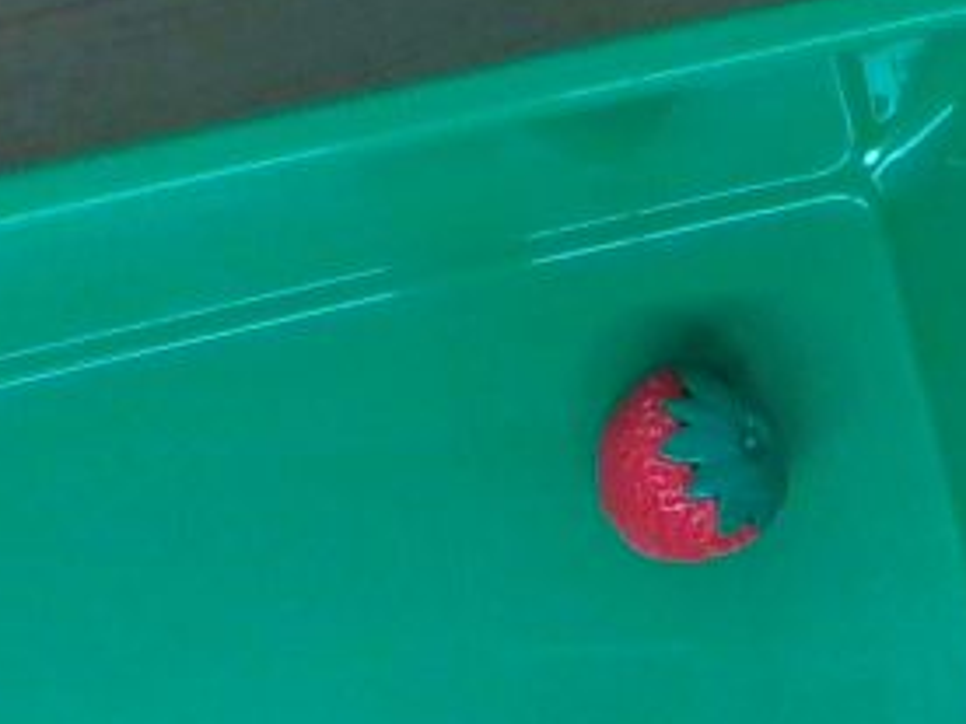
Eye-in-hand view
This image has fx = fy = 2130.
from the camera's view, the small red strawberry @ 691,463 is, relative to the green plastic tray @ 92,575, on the right.
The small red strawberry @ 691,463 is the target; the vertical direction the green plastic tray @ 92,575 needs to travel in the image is up.
